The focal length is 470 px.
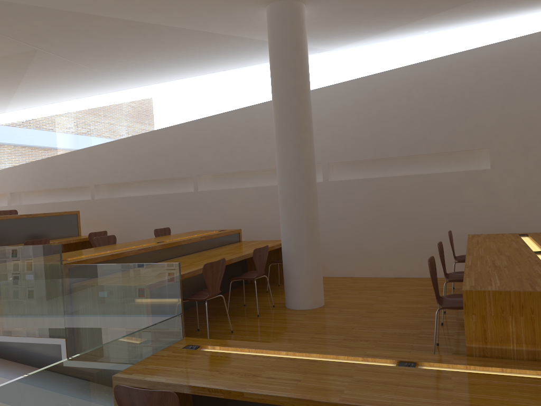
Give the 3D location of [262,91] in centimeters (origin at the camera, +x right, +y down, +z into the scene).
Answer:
(-12, -173, 723)

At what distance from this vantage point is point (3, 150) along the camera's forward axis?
31.4 feet

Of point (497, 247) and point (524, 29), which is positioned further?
point (524, 29)

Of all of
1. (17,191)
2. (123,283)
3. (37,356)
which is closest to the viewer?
(123,283)

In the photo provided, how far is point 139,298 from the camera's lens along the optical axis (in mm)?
3551

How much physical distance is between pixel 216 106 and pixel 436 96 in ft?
11.0

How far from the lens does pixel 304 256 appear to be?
4.94 metres

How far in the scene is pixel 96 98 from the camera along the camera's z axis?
28.0ft

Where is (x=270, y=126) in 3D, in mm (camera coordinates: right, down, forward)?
(-4, -1153, 7079)

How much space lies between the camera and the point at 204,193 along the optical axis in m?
7.58

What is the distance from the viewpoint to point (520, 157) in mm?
5767

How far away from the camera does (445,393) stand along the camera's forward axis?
2208mm

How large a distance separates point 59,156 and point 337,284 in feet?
19.1

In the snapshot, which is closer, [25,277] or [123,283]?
[123,283]

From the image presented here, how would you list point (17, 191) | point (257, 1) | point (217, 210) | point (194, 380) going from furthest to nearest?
point (17, 191) → point (217, 210) → point (257, 1) → point (194, 380)

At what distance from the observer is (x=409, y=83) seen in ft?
20.5

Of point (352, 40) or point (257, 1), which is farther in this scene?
point (352, 40)

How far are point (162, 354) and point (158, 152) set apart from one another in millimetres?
5335

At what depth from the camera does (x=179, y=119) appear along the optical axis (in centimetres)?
786

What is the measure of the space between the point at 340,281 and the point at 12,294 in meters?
3.97

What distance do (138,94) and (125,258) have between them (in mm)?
4482

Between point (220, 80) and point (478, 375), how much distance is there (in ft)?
20.2

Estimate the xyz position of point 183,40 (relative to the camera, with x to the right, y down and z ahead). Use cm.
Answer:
(-114, -213, 615)
